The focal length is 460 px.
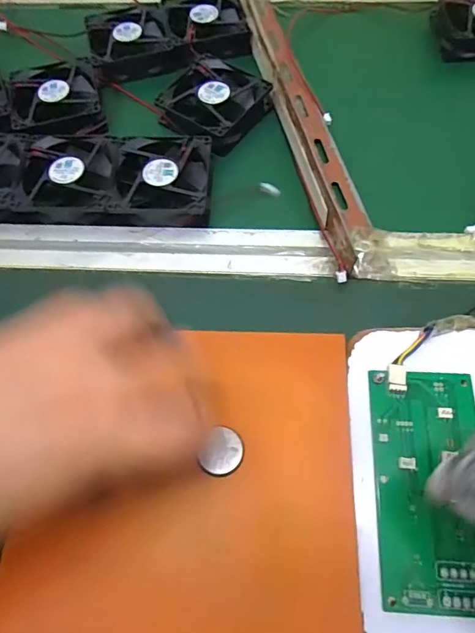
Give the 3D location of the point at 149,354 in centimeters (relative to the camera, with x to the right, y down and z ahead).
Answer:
(-4.0, 1.7, 20.9)

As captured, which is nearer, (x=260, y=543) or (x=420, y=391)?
(x=260, y=543)

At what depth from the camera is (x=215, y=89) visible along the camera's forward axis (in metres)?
0.413

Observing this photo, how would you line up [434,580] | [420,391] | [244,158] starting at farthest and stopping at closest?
1. [244,158]
2. [420,391]
3. [434,580]

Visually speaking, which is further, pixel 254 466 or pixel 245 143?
pixel 245 143

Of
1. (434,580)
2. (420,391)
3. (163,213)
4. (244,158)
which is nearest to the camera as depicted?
(434,580)

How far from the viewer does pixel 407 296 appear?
346mm

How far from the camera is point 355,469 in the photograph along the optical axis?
0.909 feet

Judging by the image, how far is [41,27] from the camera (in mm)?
494

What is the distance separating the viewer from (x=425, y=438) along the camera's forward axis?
28.1 centimetres

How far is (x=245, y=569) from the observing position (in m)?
0.260

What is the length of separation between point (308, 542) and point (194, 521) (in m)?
0.066

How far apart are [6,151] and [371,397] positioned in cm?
36.7

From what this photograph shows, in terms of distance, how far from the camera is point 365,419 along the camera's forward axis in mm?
289

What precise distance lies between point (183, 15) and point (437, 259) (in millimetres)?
356

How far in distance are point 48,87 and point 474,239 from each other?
397mm

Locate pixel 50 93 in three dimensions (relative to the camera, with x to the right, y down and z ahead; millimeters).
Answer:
(-172, -205, 420)

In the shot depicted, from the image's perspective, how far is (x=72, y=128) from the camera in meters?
0.433

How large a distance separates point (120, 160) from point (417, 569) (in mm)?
365

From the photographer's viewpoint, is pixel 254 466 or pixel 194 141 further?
pixel 194 141

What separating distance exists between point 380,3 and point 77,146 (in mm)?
360

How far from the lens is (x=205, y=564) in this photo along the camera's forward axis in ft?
0.853

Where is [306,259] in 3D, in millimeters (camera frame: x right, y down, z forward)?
(55, -45, 360)
